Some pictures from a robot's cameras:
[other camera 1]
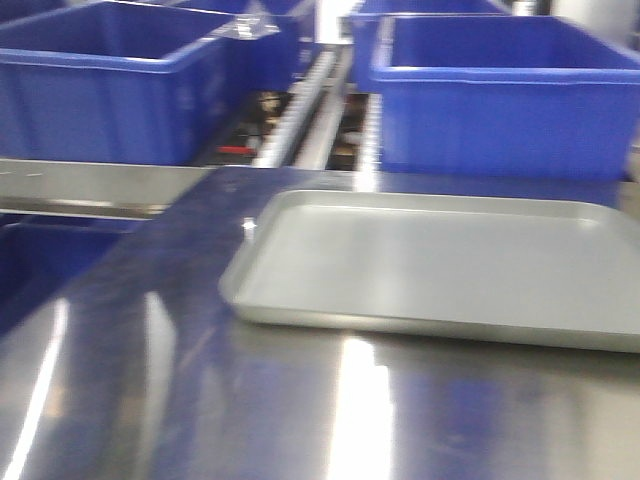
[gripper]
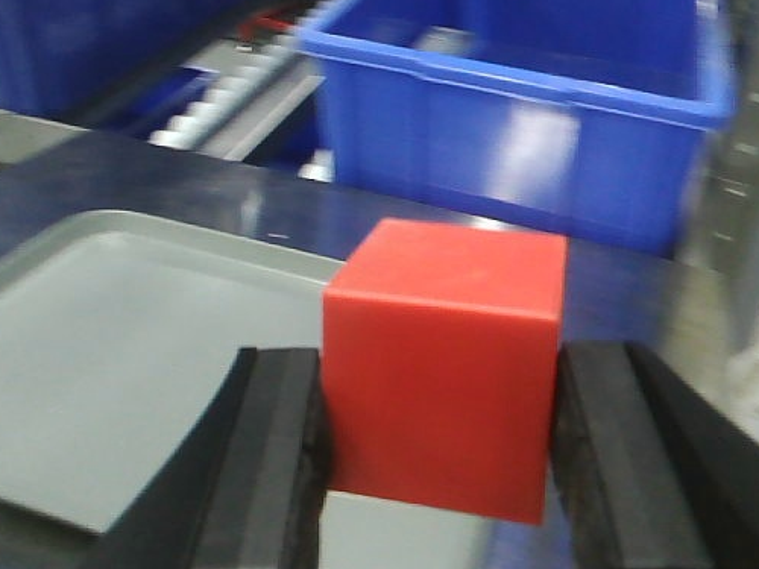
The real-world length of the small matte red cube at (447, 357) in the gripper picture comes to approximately 0.049 meters.
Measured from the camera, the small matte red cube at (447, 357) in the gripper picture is 0.107 meters away.
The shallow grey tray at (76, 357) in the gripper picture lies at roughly 0.454 meters from the camera.
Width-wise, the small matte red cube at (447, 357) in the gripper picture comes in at 0.034 meters.
